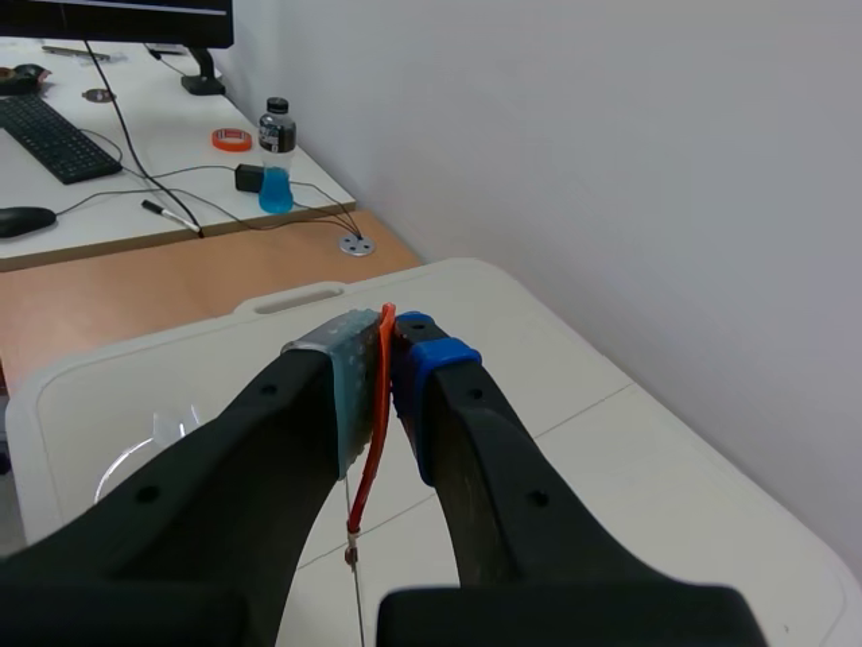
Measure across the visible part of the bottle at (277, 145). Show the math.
Actual size ≈ 22.2 cm
Opposite edges: (277, 97), (277, 212)
Apparent size = 212 − 97 = 115 px
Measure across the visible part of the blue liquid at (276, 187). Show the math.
Actual size ≈ 8.8 cm
Opposite edges: (276, 167), (276, 212)
Apparent size = 212 − 167 = 45 px
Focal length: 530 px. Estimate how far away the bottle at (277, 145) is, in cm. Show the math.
Distance from the camera = focal length × actual size ÷ apparent size = 530 × 22.2 ÷ 115 = 102.3 cm
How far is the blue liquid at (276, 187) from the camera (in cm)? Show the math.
Distance from the camera = focal length × actual size ÷ apparent size = 530 × 8.8 ÷ 45 = 103.6 cm
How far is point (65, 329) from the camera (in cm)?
75.0
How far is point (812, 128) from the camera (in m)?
0.498
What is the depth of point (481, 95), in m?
0.817
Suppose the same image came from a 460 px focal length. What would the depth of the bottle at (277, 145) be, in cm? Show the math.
Distance from the camera = focal length × actual size ÷ apparent size = 460 × 22.2 ÷ 115 = 88.8 cm
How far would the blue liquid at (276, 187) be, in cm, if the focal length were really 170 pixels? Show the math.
Distance from the camera = focal length × actual size ÷ apparent size = 170 × 8.8 ÷ 45 = 33.2 cm
